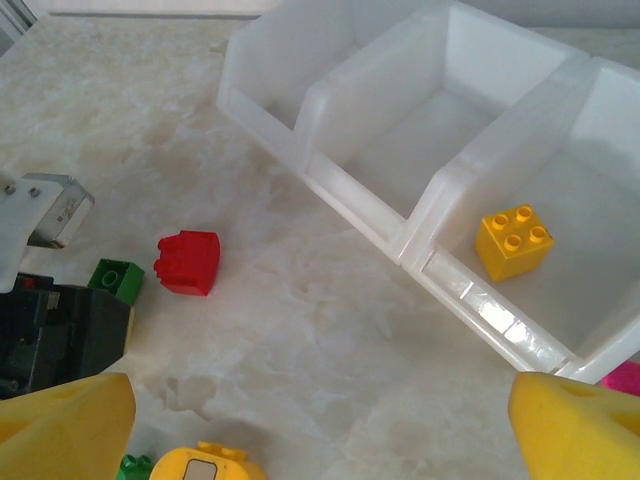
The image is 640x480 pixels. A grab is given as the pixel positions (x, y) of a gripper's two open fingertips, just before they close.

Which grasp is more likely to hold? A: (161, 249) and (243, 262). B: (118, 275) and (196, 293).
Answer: A

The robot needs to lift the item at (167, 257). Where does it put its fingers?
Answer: [[180, 313], [214, 225]]

